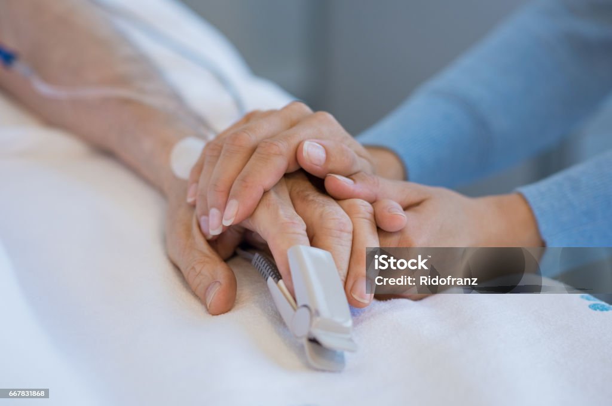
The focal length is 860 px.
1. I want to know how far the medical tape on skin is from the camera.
Maybe 0.487m.
